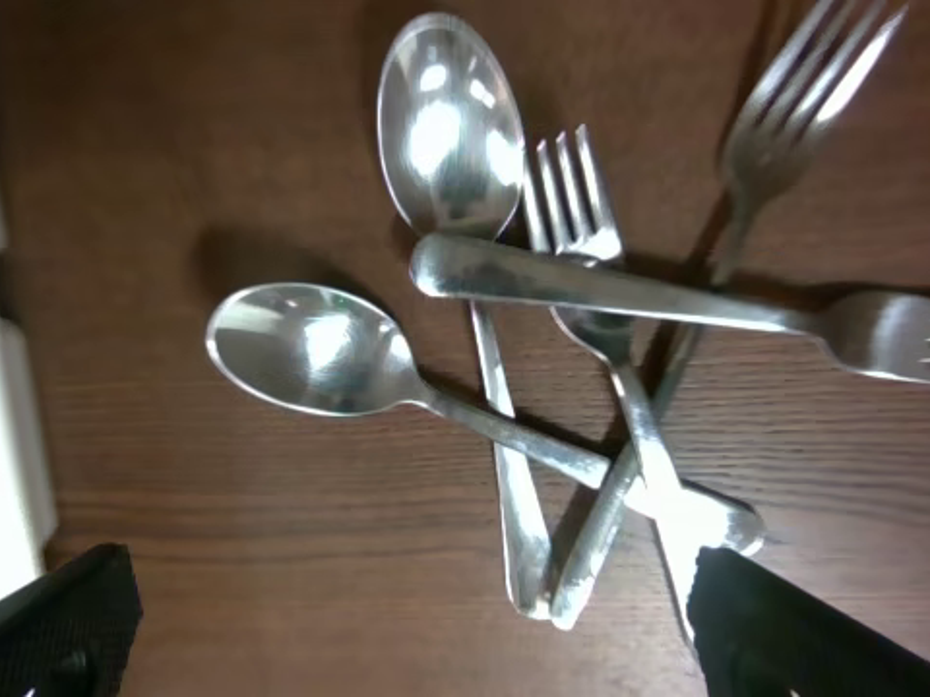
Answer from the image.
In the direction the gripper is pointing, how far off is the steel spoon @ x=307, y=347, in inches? 4.2 in
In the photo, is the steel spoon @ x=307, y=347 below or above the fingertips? above
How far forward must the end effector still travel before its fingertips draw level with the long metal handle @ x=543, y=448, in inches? 4.2 in
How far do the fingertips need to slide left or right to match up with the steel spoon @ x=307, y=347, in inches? left: 1.3 in
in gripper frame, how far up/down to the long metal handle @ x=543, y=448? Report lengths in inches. down: 1.9 in
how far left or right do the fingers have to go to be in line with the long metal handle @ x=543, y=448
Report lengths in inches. right: 1.8 in
